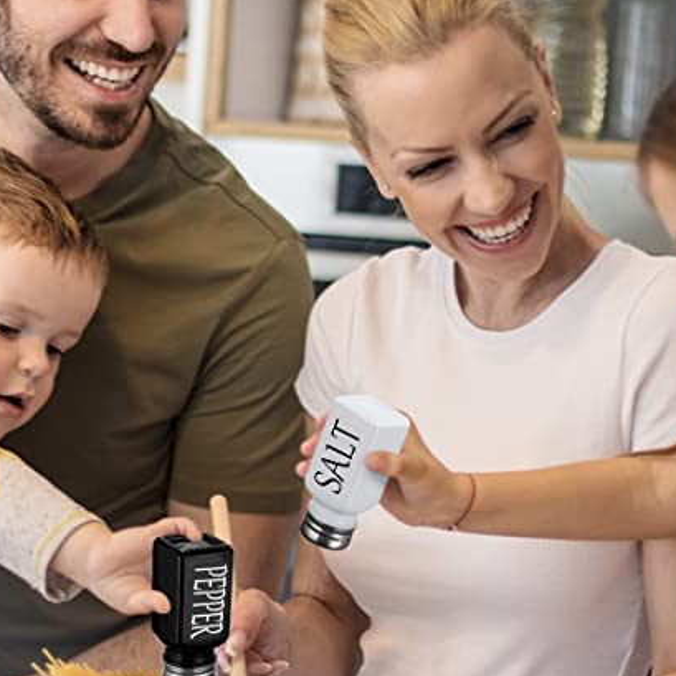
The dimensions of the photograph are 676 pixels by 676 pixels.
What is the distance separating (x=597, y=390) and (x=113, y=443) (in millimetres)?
529

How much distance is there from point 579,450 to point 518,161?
0.72ft

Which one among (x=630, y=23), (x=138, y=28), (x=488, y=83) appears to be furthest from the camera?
(x=630, y=23)

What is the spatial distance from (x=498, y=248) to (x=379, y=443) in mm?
270

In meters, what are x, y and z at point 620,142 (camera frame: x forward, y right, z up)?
(2.47, 0.37, 0.25)

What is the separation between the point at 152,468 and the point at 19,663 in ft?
0.72

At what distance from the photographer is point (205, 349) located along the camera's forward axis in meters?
1.73

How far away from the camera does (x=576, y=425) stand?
1397mm

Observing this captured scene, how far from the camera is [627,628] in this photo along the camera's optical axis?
141 centimetres

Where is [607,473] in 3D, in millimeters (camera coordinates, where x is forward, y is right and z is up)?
(1266, 181, -91)

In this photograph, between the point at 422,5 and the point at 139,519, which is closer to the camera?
the point at 422,5

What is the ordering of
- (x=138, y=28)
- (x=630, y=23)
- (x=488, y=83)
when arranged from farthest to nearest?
(x=630, y=23), (x=138, y=28), (x=488, y=83)

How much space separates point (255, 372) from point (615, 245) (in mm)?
433

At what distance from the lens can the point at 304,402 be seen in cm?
158

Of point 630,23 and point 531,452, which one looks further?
point 630,23

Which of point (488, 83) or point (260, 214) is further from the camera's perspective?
point (260, 214)

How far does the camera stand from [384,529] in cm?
146

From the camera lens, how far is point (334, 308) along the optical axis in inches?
61.4

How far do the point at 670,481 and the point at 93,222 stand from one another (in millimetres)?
663

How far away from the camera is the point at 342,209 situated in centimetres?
263

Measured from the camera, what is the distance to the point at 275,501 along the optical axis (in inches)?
69.7

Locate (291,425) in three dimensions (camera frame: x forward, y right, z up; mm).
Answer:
(1783, -44, -83)

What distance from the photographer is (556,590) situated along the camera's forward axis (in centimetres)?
139
